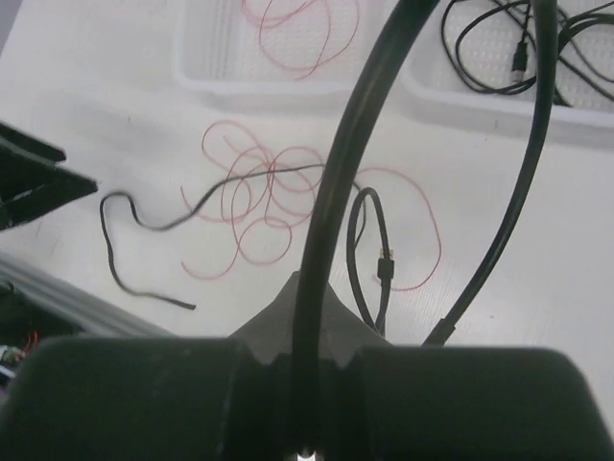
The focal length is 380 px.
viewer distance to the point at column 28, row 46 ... 63.2 centimetres
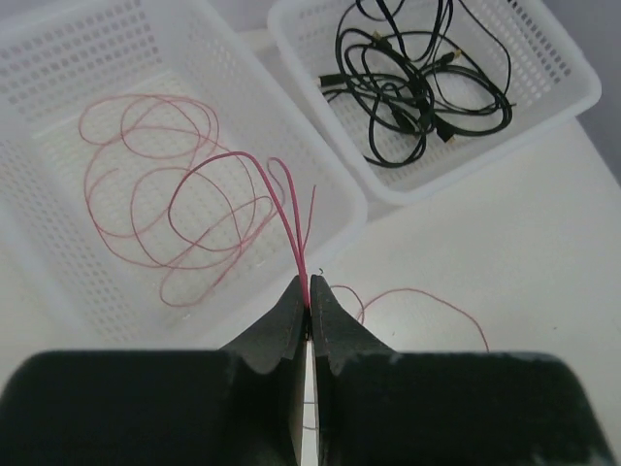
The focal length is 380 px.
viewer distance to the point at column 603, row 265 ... 50.8 centimetres
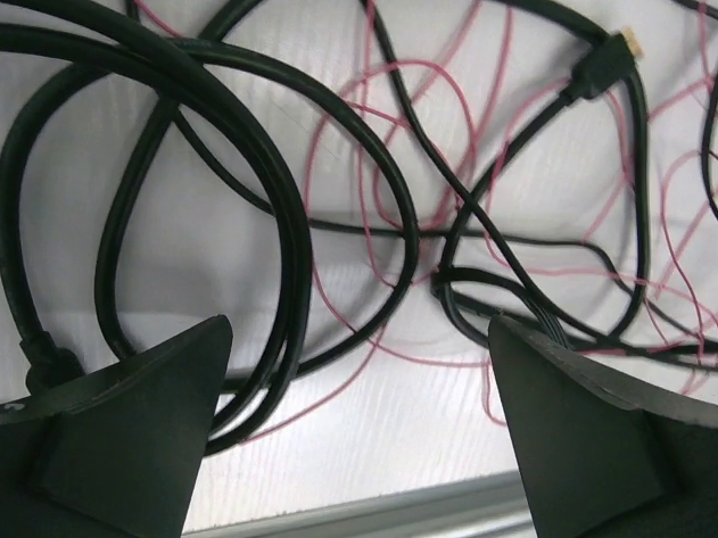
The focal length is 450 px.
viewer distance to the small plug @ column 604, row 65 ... 15.3 centimetres
